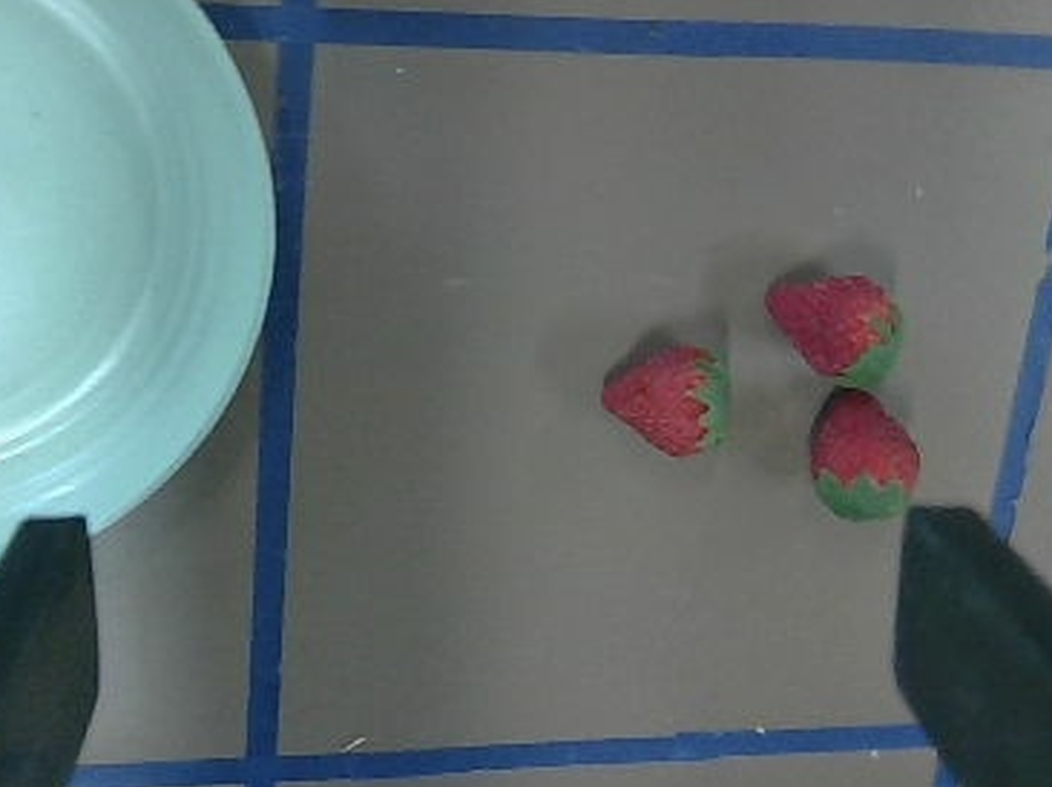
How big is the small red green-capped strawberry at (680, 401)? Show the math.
True span ~ 3.1 cm
Endpoints: (631, 427), (726, 379)
Span in pixels = sqrt((726 - 631)**2 + (427 - 379)**2) = 106 px
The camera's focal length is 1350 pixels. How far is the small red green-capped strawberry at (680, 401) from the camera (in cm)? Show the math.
Distance from the camera = focal length * true span / span in pixels = 1350 * 3.1 / 106 = 39.5 cm
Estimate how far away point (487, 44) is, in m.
0.373
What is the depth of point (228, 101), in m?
0.344
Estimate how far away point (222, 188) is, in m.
0.355
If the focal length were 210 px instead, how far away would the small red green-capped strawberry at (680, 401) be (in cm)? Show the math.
Distance from the camera = focal length * true span / span in pixels = 210 * 3.1 / 106 = 6.1 cm
